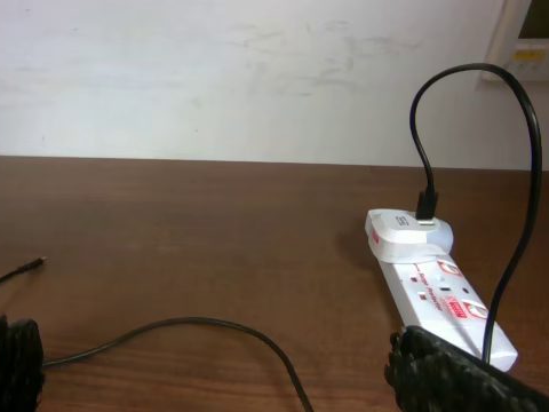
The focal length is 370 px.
### If the gripper were to line up with the socket seen at (437, 285), would it shift left or right?
right

### Tell me the distance from the camera to the socket seen at (437, 285). I need it in inches. A rough figure will do.
approximately 13 inches

